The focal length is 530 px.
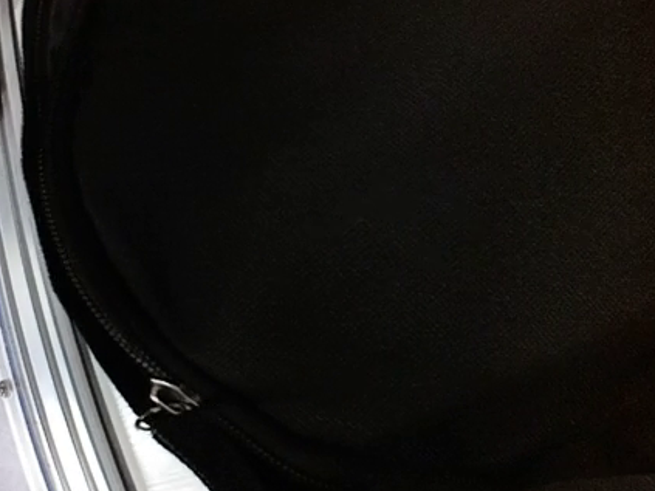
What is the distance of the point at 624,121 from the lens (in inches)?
4.88

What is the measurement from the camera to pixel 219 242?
0.173 metres

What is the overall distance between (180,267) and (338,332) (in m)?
0.060

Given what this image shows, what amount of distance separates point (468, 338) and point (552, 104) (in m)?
0.067

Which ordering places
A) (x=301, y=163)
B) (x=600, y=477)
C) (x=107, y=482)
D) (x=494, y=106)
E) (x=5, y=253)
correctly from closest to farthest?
(x=600, y=477)
(x=494, y=106)
(x=301, y=163)
(x=107, y=482)
(x=5, y=253)

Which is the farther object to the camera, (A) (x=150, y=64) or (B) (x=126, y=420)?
(B) (x=126, y=420)

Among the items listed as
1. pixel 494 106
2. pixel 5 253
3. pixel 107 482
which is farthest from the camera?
pixel 5 253

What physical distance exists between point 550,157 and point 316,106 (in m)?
0.072

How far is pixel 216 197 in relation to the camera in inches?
6.93

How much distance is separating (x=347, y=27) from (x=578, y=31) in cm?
7.0

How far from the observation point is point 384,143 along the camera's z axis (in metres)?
0.154

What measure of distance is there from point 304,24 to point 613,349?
0.134 metres

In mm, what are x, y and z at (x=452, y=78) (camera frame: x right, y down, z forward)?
(36, -47, 144)

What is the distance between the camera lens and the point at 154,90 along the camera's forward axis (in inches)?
7.50

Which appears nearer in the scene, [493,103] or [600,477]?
[600,477]

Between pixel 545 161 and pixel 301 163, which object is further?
pixel 301 163

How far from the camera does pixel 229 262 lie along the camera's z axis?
0.171 m

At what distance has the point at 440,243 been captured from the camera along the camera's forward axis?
0.145 meters

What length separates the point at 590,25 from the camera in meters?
0.126

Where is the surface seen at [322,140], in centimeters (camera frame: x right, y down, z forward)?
(-0.1, -3.2, 16.2)

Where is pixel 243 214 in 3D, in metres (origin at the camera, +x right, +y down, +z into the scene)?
(-0.027, -0.010, 0.171)

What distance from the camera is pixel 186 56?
18.5 cm

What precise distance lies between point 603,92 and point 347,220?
82 mm
